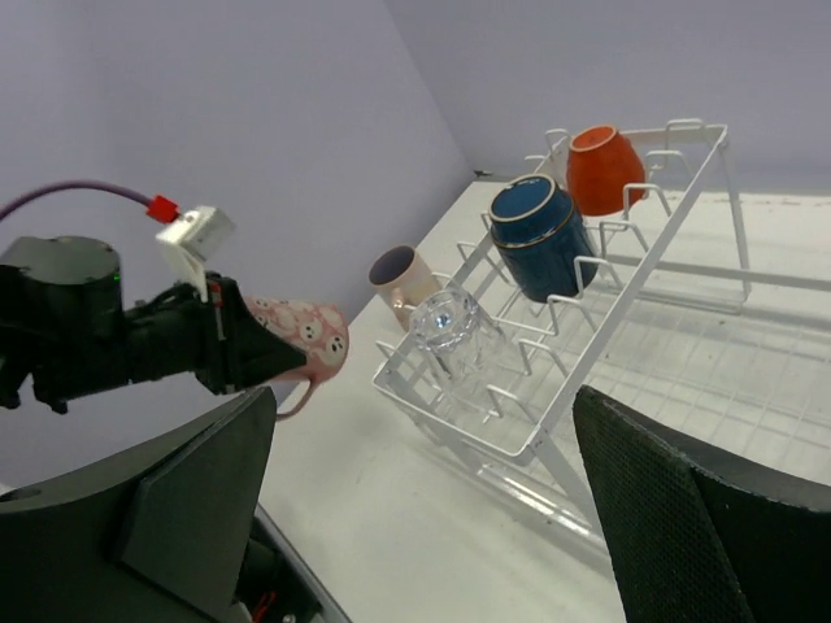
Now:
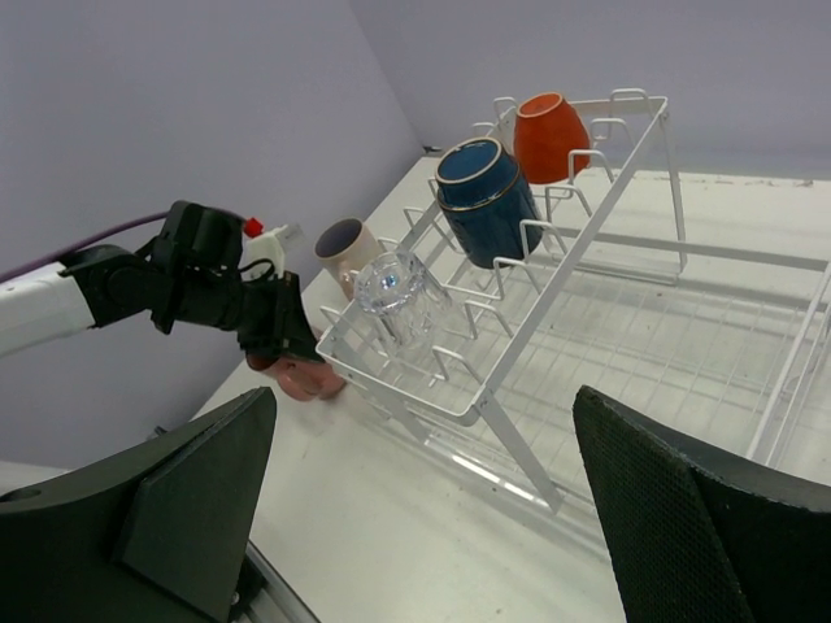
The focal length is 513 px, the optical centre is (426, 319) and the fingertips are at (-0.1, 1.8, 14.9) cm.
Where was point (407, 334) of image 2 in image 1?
[460, 370]
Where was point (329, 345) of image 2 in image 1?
[384, 378]
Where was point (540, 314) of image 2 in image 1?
[596, 353]
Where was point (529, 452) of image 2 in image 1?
[585, 491]
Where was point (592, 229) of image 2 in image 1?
[649, 264]
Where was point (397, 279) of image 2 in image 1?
[451, 317]
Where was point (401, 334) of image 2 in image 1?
[455, 370]
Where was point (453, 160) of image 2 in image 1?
[506, 197]
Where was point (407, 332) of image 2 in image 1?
[460, 369]
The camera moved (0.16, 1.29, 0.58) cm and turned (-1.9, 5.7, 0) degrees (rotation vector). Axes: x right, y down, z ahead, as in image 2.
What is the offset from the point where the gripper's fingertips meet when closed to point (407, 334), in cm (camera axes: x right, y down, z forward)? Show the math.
Match in image 1: (460, 370)
Lens distortion: small
With the camera's turn undone = (460, 370) rotated by (1.9, -5.7, 0) degrees = (409, 353)
Parallax in y = 353 - 334 = 19 px
Pixels from centre = 353 - 319 = 34 px
Depth = (focal length * move down - pixels from centre * move ahead) / parallax = (513 * 1.29 - 34 * 0.58) / 19 = (661.77 - 19.72) / 19 = 642.05 / 19 = 33.8 cm
Right of the camera = (x - centre x) * depth / focal length = (407 - 426) * 33.8 / 513 = -1.3 cm
Down from the camera = (y - centre y) * depth / focal length = (334 - 319) * 33.8 / 513 = 1.0 cm
Offset = (right, down, depth) - fingertips = (-1.3, 1.0, 33.8) - (-0.1, 1.8, 14.9) = (-1.2, -0.8, 18.9) cm
If I closed now, would that point be between the fingertips? no
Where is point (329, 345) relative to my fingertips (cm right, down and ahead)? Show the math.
Match in image 1: (384, 378)
Lens distortion: small
With the camera's turn undone = (384, 378) rotated by (1.9, -5.7, 0) degrees = (332, 361)
Parallax in y = 361 - 345 = 16 px
Pixels from centre = 361 - 319 = 42 px
Depth = (focal length * move down - pixels from centre * move ahead) / parallax = (513 * 1.29 - 42 * 0.58) / 16 = (661.77 - 24.36) / 16 = 637.41 / 16 = 39.8 cm
Right of the camera = (x - centre x) * depth / focal length = (329 - 426) * 39.8 / 513 = -7.5 cm
Down from the camera = (y - centre y) * depth / focal length = (345 - 319) * 39.8 / 513 = 2.0 cm
Offset = (right, down, depth) - fingertips = (-7.5, 2.0, 39.8) - (-0.1, 1.8, 14.9) = (-7.4, 0.2, 24.9) cm
If I closed now, would that point be between the fingertips? no
